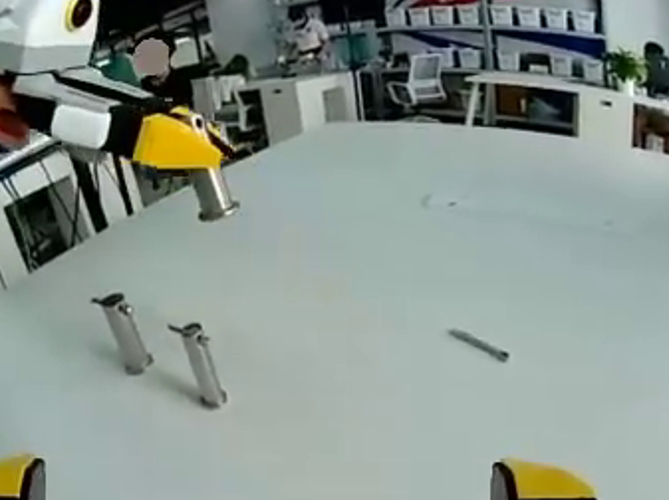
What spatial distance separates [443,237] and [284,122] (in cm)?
320.0

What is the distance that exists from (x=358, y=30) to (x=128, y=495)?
4429 mm

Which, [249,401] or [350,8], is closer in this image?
[249,401]

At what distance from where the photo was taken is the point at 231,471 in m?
0.213

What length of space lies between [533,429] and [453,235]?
0.277 metres

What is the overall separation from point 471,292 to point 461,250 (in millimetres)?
79

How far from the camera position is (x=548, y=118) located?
4229mm

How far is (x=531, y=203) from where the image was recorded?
21.32 inches

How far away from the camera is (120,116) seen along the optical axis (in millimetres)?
198

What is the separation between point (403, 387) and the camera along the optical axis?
270mm

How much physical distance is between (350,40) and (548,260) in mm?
3968

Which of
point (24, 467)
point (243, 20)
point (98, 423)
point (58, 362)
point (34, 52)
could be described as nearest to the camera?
point (24, 467)

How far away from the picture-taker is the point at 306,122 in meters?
3.444

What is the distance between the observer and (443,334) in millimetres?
316

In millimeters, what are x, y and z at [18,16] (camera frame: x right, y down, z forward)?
(-168, -141, 161)

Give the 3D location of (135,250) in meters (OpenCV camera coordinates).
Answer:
(-0.261, -0.001, 0.512)

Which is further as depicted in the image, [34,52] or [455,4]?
[455,4]

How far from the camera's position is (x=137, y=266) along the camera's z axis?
469 millimetres

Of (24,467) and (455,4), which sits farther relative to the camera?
(455,4)

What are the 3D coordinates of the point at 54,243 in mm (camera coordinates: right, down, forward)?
(-1693, -70, 2161)

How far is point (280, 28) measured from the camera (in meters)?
5.240

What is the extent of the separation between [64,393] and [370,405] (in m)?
0.238

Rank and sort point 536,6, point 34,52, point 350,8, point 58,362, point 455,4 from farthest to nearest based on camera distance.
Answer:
point 455,4 > point 536,6 > point 350,8 > point 58,362 > point 34,52
